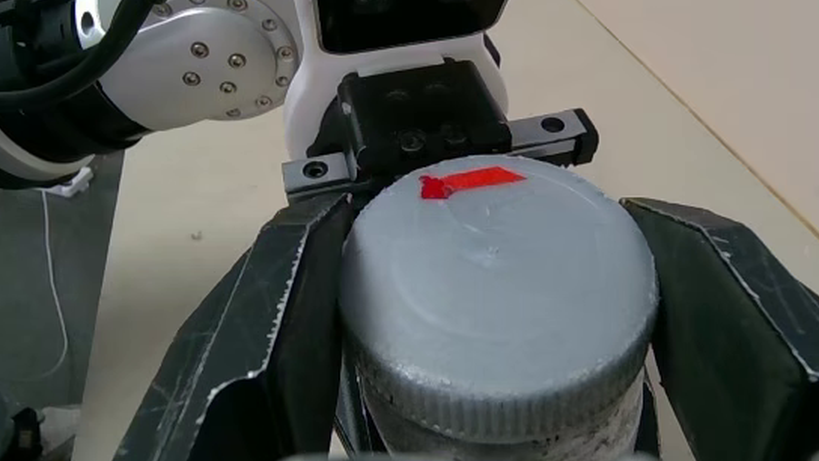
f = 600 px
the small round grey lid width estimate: 43 mm
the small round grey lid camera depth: 80 mm
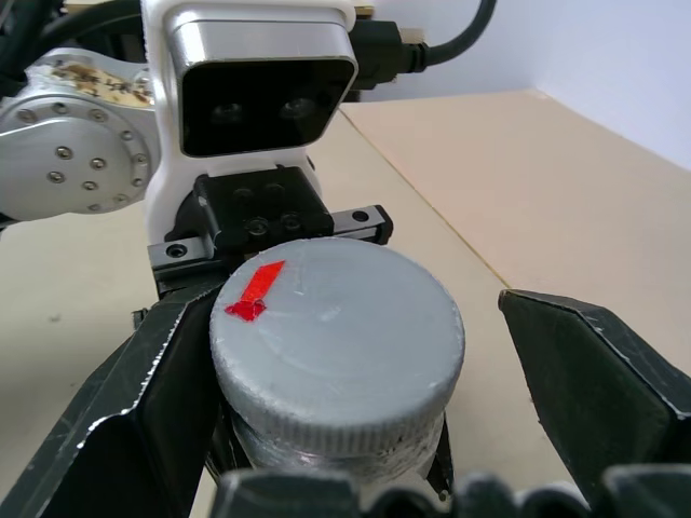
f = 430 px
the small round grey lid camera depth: 74 mm
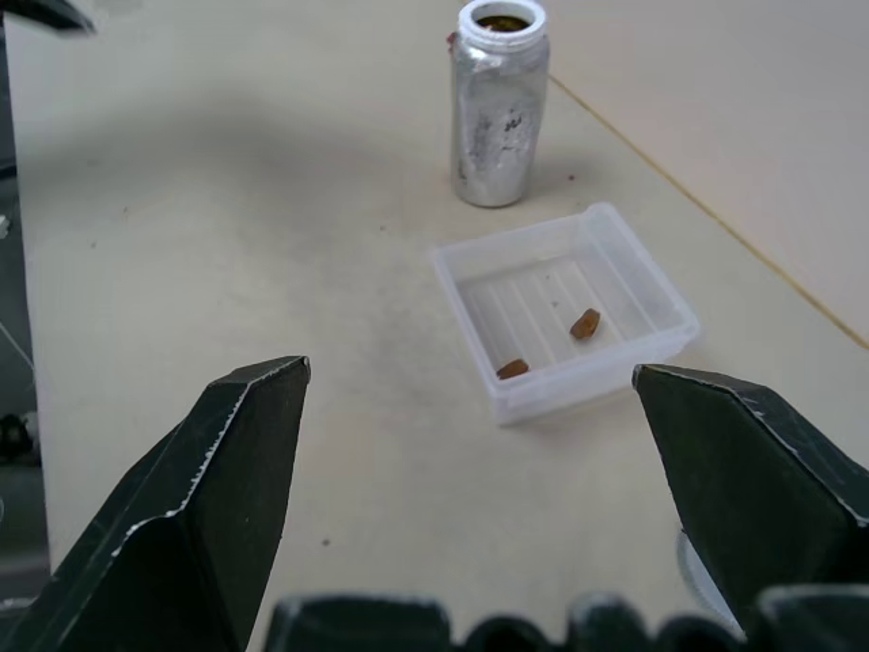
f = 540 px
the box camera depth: 304 mm
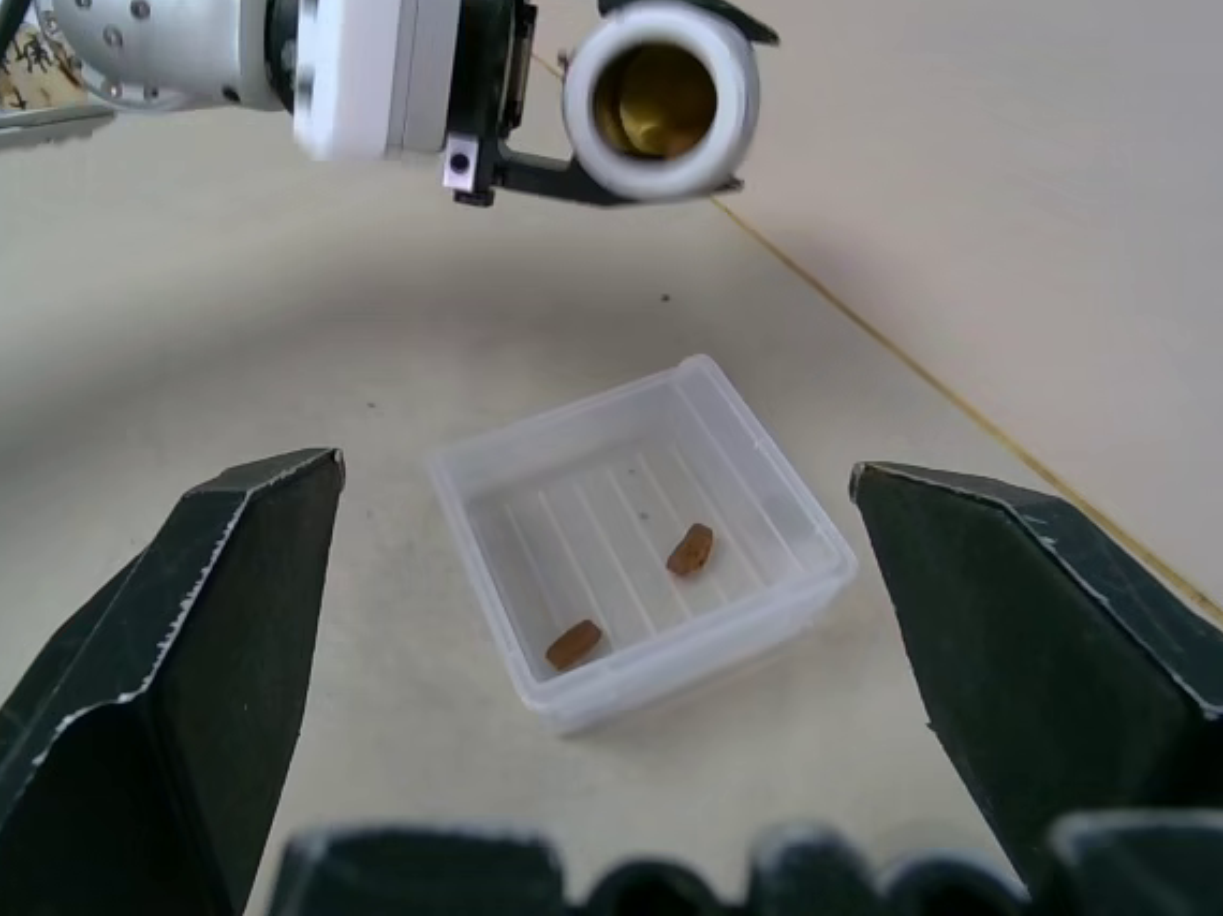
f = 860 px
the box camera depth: 295 mm
